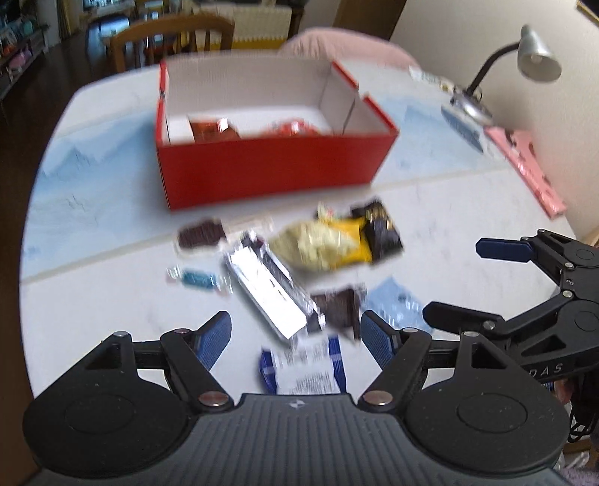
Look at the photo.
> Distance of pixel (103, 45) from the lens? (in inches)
Roughly 78.6 inches.
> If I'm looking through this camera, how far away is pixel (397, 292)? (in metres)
0.308 metres from the camera.
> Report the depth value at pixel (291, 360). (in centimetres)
That's 24.3 centimetres.
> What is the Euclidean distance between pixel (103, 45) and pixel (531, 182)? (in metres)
It comes to 3.925 metres.
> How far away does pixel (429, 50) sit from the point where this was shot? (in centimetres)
It's 93.2 centimetres away.
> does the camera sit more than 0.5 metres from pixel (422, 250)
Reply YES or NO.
NO
